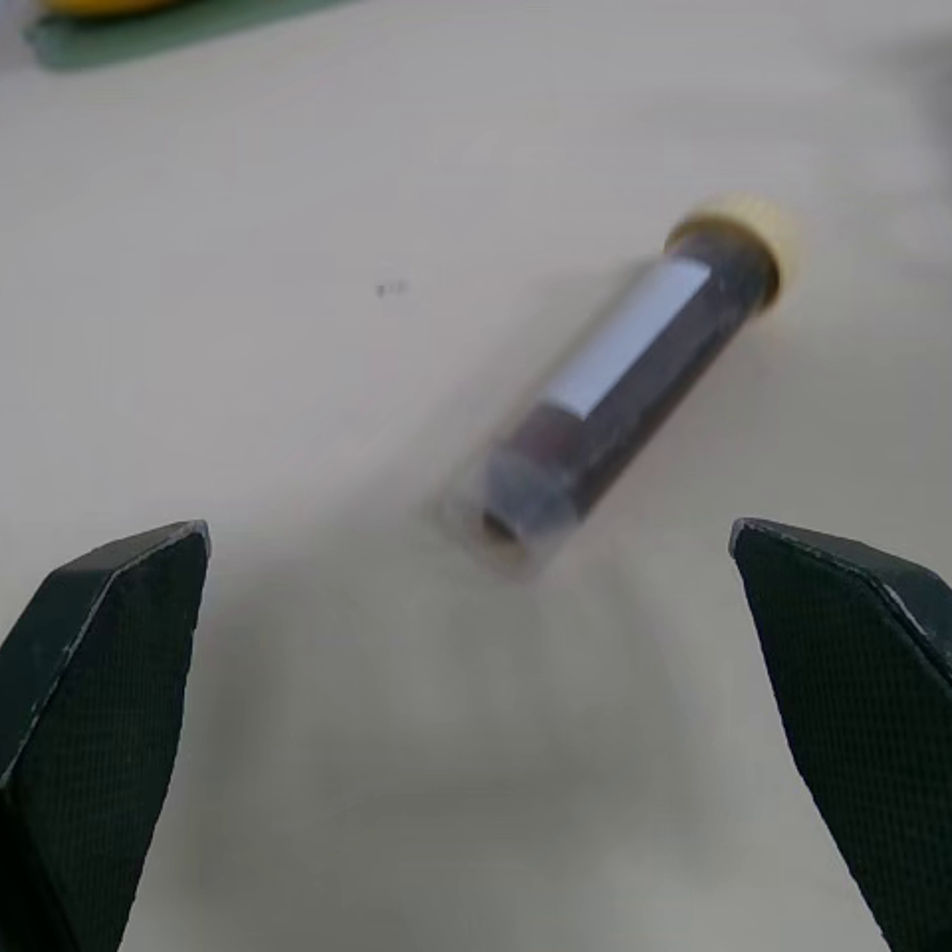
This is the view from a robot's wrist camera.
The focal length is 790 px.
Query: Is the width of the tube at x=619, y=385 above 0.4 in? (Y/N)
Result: Y
